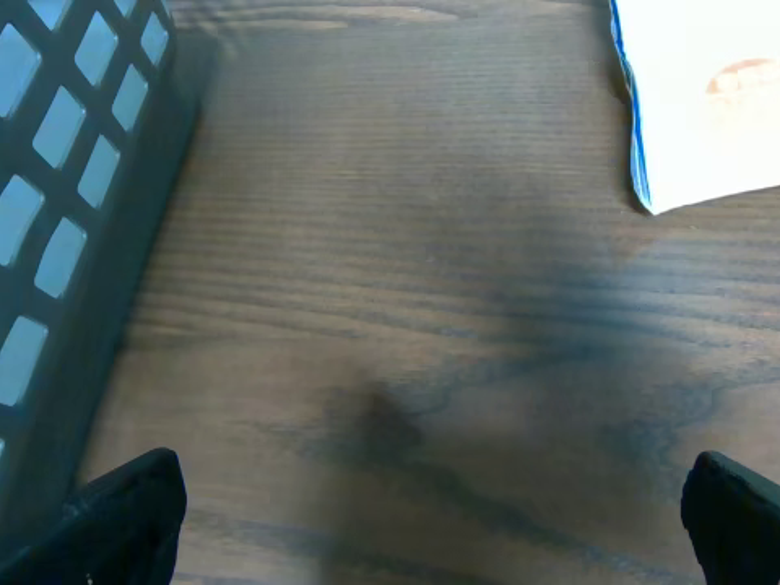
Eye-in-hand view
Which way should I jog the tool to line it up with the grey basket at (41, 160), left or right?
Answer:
left
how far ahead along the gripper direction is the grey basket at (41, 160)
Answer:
~9.0 centimetres
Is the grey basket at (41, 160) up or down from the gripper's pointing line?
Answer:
up
